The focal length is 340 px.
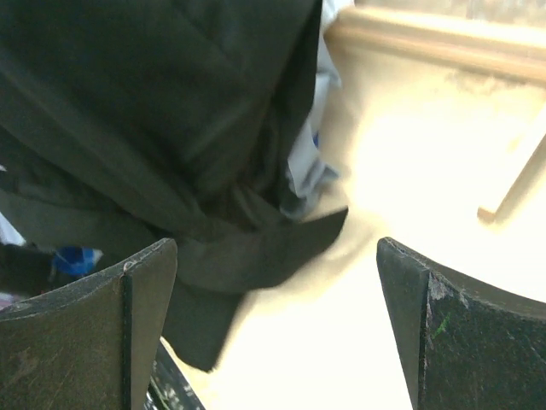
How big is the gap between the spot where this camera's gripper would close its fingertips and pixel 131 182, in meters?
0.121

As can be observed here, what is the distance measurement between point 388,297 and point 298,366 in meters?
0.181

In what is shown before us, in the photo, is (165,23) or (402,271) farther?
(165,23)

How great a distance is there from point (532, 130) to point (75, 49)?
1.034 ft

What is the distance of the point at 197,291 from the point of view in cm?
33.9

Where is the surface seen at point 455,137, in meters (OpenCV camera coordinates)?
(0.160, -0.064, 0.299)

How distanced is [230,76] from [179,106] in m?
0.039

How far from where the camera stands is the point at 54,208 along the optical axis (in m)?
0.252

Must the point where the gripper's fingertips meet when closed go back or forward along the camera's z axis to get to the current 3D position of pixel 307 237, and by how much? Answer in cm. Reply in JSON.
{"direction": "forward", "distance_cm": 10.4}

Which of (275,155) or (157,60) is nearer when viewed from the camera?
(157,60)

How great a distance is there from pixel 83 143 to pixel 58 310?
6.36 inches

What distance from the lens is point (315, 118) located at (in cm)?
31.4

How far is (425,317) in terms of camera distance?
0.101 meters

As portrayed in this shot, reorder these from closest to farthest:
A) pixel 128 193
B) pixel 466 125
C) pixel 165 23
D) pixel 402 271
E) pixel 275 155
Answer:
pixel 402 271, pixel 165 23, pixel 128 193, pixel 275 155, pixel 466 125

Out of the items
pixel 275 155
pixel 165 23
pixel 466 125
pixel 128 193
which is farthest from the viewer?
pixel 466 125

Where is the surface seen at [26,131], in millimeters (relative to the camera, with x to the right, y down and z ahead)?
(-153, -48, 201)

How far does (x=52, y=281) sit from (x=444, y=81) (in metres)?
0.538

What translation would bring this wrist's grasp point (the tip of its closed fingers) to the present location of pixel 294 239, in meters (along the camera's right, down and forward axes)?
(0.013, 0.006, 0.101)

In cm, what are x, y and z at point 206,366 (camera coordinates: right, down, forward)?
(-6.9, 14.9, 31.6)

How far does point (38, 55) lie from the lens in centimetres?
17.7

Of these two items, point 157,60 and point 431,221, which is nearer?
point 157,60

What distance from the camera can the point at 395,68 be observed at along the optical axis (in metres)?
0.356

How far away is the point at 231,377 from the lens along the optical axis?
0.306m

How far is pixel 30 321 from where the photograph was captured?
0.063 meters

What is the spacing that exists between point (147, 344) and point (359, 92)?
1.090 feet

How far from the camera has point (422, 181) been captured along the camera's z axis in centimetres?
29.7

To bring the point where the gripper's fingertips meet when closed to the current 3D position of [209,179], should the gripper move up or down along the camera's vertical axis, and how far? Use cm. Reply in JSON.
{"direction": "up", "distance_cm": 3.7}
